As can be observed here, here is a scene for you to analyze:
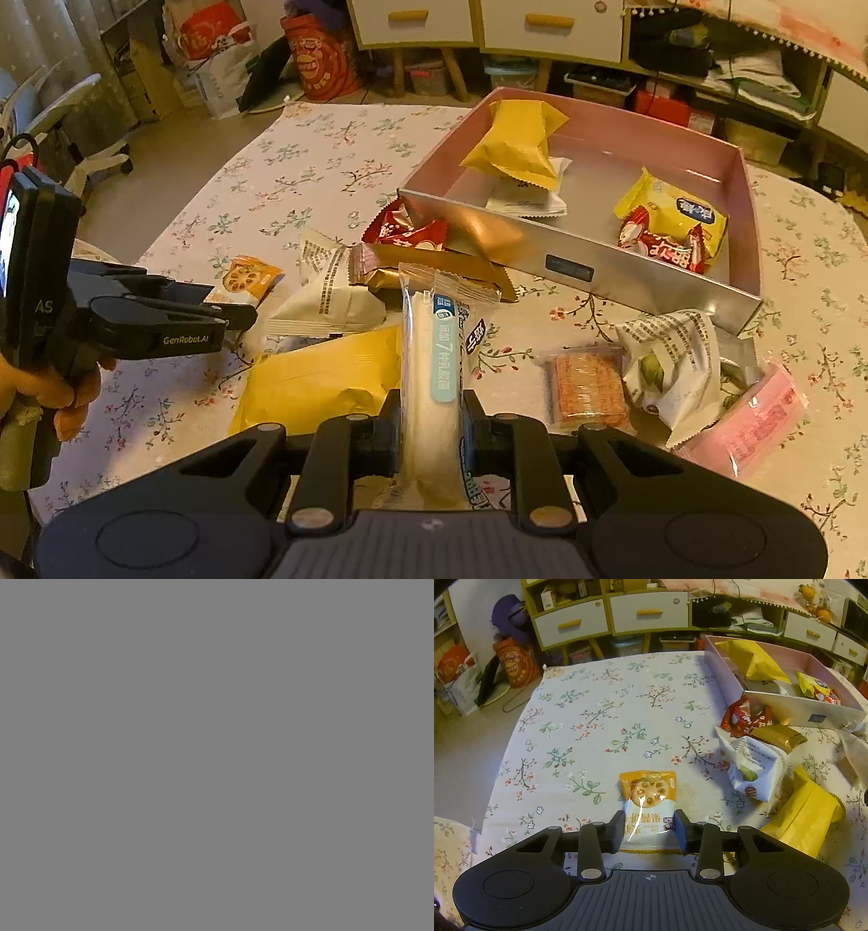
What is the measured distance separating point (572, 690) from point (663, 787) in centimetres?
24.5

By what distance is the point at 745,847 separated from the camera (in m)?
0.07

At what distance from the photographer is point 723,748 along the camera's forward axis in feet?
0.51

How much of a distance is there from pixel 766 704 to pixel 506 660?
4.223 feet

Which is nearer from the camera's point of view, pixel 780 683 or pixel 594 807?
pixel 594 807

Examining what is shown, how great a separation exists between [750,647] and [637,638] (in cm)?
84.3

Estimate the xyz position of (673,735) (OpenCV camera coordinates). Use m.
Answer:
(0.024, -0.033, 0.220)

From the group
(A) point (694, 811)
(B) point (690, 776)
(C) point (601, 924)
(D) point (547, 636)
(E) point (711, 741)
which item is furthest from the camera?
(D) point (547, 636)

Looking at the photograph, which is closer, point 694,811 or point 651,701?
point 694,811

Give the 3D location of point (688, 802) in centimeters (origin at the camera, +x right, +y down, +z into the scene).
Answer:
(3.2, 3.2, 17.2)

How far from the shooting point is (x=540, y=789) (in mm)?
191

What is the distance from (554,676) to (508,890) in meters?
0.40

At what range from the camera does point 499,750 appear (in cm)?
70.7

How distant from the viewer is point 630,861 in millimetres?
143

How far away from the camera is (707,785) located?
0.594ft

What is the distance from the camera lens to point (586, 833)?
0.09 meters

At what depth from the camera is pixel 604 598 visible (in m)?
0.66

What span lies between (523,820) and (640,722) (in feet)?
0.56

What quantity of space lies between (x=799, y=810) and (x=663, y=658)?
12.95 inches

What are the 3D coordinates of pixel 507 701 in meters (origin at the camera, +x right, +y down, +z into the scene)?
(-0.845, -0.379, 0.922)

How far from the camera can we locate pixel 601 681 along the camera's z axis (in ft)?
0.99

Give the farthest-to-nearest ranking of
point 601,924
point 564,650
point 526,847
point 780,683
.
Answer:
point 564,650, point 780,683, point 526,847, point 601,924

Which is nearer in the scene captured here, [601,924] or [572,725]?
[601,924]
